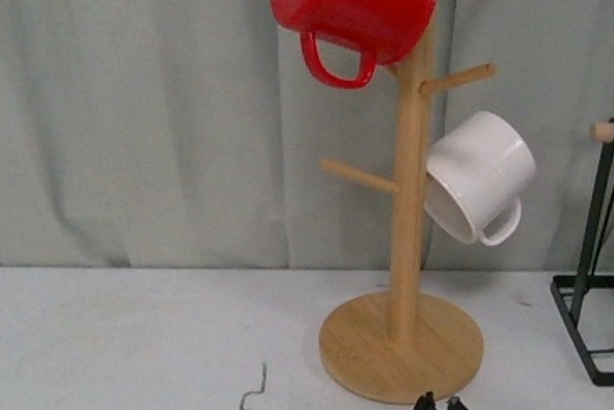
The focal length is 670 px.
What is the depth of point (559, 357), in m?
0.525
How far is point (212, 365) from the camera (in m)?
0.509
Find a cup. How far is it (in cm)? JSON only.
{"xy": [478, 167], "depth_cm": 44.8}
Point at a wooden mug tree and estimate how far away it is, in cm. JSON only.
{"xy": [396, 343], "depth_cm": 50.9}
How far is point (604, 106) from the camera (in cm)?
52.5
